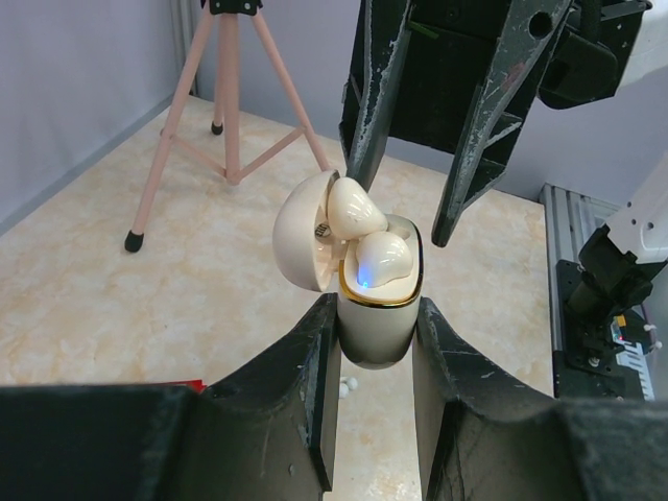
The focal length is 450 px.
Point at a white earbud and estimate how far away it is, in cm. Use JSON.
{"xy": [356, 218], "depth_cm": 12.4}
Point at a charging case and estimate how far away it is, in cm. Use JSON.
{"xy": [378, 310], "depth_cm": 11.2}
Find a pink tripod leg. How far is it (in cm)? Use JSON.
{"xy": [203, 31], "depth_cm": 48.5}
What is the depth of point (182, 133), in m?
0.766
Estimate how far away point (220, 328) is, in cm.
52.2
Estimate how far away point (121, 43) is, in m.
0.700
